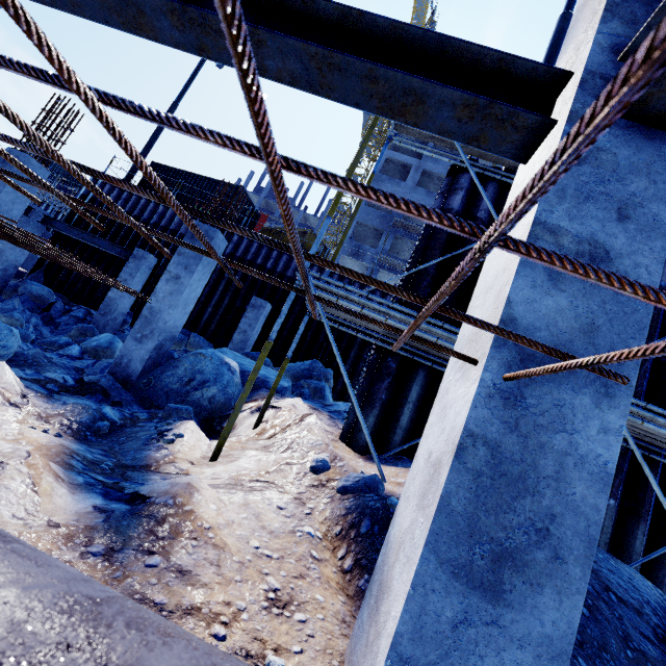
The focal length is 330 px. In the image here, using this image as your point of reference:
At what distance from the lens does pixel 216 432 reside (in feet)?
19.1

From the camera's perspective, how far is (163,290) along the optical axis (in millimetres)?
6902

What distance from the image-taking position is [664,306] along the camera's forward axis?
25.3 inches

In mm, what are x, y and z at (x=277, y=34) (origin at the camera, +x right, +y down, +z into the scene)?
(-341, -1824, 2037)

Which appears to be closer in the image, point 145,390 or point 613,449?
point 613,449

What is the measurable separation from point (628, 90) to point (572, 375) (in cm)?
139

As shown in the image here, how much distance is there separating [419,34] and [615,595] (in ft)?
17.2

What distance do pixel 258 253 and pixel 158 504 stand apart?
46.1 feet

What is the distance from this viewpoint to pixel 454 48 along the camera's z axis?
6.69ft

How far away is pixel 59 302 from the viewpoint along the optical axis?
43.1 ft

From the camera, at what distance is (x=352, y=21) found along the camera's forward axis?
2.13m

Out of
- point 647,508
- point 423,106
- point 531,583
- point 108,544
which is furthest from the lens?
point 647,508

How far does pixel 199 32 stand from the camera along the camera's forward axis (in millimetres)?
2244

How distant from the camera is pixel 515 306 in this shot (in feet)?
4.91

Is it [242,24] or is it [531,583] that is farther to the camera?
[531,583]

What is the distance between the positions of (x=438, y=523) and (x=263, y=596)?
49.9 inches

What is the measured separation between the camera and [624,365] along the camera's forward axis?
56.2 inches

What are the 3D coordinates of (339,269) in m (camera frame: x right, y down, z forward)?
(0.02, -0.22, 1.16)

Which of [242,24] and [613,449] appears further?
[613,449]

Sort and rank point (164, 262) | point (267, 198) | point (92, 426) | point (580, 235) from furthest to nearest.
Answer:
point (267, 198) → point (164, 262) → point (92, 426) → point (580, 235)

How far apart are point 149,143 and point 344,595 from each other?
2152cm

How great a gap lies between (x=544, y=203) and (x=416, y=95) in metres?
1.06

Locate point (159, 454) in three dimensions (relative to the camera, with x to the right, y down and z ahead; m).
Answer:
(-2.02, 1.42, 3.89)
